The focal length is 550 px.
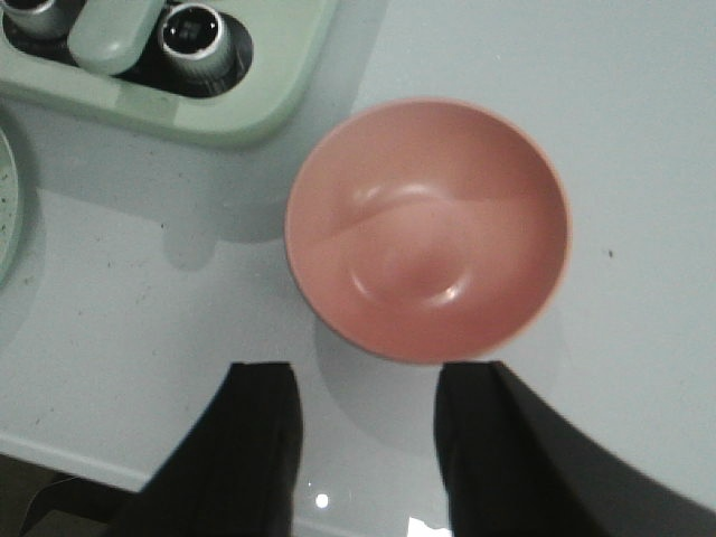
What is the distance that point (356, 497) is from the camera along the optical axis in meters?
0.279

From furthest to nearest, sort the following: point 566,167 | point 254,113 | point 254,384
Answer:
point 566,167 > point 254,113 > point 254,384

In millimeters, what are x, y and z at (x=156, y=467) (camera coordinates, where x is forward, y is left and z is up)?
(285, 106, -108)

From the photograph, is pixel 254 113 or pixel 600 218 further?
pixel 600 218

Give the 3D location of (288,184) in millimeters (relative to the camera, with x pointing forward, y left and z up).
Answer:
(321, 44, 43)

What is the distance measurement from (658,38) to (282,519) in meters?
0.362

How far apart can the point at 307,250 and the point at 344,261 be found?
2.8cm

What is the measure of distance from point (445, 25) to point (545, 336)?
19.8 cm

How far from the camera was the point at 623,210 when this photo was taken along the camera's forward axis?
311 mm

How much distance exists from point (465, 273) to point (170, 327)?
0.164 metres

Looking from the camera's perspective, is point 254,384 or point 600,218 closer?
point 254,384

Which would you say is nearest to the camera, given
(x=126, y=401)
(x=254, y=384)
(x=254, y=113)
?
(x=254, y=384)

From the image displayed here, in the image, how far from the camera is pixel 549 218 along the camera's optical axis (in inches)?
10.89

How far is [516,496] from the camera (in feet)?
0.252

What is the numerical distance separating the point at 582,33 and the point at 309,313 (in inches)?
9.38

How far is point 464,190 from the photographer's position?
30.4 centimetres

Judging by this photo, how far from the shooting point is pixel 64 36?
0.275m

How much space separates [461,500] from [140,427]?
248mm

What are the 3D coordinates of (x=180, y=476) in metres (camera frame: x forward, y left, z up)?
(0.079, 0.026, -0.031)

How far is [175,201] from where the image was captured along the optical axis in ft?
1.048

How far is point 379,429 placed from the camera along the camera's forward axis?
0.940ft

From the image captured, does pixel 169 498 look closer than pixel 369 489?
Yes

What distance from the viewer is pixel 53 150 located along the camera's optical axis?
0.328 meters
